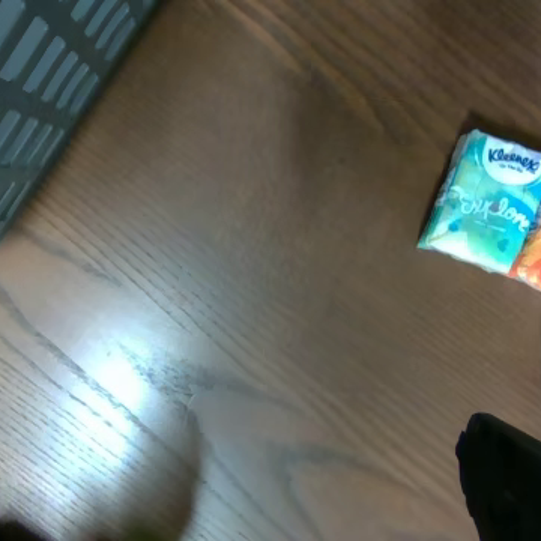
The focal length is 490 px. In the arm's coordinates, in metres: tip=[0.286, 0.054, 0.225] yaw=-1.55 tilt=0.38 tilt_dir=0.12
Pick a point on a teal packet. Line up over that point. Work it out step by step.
Teal packet: at (501, 173)
Where the gripper would land: (229, 295)
Error right in the picture ≈ 0.158 m
Error up in the picture ≈ 0.078 m
Picture right, in the arm's axes = (cos(yaw), sin(yaw)) = (cos(-1.55), sin(-1.55)) = (0.021, -1.000)
Picture up, in the arm's axes = (-sin(yaw), cos(yaw)) = (1.000, 0.021)
Move = error right × picture right + error up × picture up = 0.158 × (0.021, -1.000) + 0.078 × (1.000, 0.021) = (0.081, -0.156) m
New position = tip + move = (0.286, 0.054) + (0.081, -0.156) = (0.367, -0.102) m
Distance to move = √(0.081² + (-0.156)²) = 0.176 m
Already lined up (within 0.02 m)? 0.176 ≥ 0.02, so no
